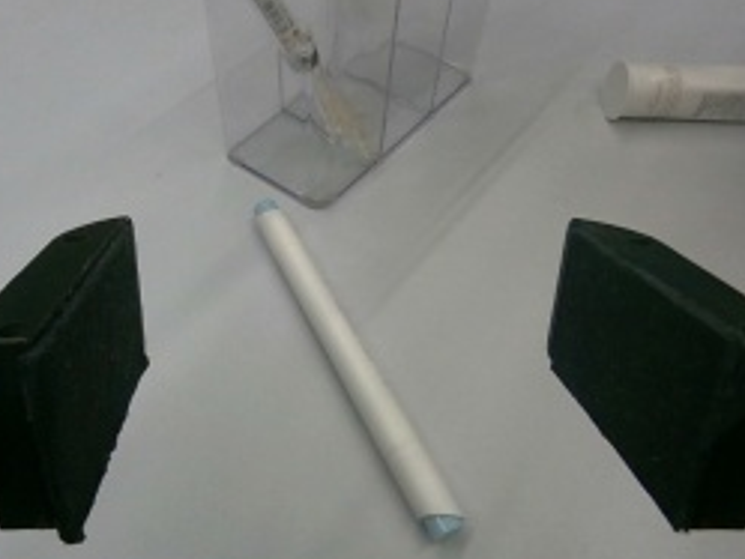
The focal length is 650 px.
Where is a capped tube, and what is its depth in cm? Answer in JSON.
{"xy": [710, 88], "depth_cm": 29.3}
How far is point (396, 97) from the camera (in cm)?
27.5
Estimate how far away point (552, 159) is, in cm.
29.7
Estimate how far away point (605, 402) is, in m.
0.10
